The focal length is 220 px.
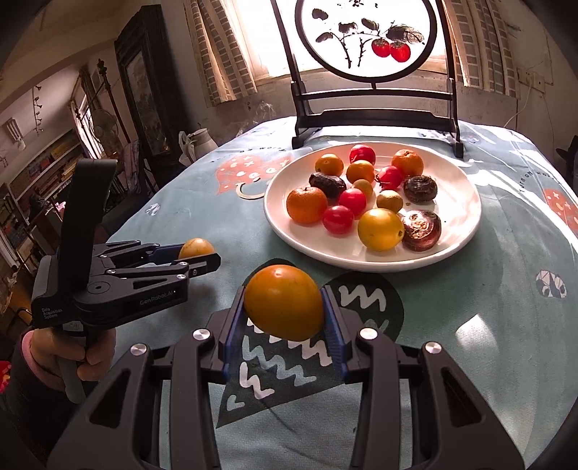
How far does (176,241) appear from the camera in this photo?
29.1 centimetres

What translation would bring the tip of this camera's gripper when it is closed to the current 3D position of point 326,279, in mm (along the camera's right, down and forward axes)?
(33, 2, 60)

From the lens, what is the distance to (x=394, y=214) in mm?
170

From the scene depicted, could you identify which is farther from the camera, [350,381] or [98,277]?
[98,277]

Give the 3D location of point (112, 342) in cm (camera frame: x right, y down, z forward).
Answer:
(-14.4, 8.8, 12.5)

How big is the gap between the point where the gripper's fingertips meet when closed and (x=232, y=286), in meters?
0.10

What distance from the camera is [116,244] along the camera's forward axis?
0.17m

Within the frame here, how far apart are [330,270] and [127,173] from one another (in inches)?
82.36

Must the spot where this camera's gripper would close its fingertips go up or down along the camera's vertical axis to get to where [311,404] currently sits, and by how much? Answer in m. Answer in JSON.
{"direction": "down", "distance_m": 0.076}

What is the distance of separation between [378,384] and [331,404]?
92mm

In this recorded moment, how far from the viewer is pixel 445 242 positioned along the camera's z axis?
16.6 cm

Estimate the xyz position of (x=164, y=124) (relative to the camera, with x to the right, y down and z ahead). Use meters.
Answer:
(-0.856, -0.780, 1.251)

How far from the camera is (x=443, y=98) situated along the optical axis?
29.2 centimetres

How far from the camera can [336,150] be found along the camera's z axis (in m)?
0.33

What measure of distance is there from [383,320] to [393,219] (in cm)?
8.0

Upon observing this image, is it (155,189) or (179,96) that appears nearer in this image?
(179,96)

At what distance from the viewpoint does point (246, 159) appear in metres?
0.43

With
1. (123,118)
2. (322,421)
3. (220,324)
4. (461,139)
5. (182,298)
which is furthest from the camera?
(123,118)

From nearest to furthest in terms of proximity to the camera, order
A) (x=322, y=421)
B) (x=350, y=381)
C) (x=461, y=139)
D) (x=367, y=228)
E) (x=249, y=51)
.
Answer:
(x=350, y=381), (x=322, y=421), (x=367, y=228), (x=461, y=139), (x=249, y=51)

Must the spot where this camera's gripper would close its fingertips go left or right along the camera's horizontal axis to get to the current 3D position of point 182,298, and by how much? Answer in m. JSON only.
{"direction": "left", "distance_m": 0.074}

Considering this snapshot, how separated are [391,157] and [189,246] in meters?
0.30

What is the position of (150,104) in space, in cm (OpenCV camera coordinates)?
(-99.4, -95.8, 118.7)

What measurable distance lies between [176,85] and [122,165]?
1.47m

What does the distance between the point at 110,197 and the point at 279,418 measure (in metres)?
3.80

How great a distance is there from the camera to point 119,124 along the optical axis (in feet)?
4.82

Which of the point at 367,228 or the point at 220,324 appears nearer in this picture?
the point at 220,324

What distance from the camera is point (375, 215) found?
173 millimetres
